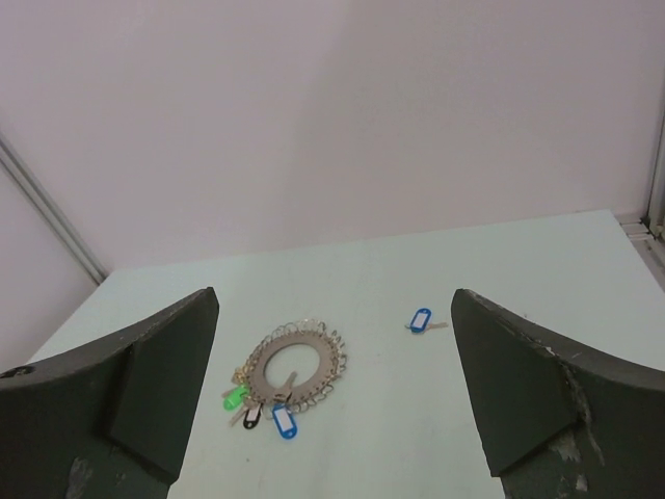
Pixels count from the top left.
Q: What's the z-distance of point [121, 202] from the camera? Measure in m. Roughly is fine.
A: ~0.88 metres
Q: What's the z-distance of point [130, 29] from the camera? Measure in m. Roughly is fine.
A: ~0.65 metres
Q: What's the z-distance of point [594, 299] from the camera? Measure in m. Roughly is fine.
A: ~0.55 metres
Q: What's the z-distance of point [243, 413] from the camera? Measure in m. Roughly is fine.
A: ~0.56 metres
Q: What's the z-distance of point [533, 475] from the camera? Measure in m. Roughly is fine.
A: ~0.09 metres
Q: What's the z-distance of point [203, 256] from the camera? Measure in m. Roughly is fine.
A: ~0.94 metres
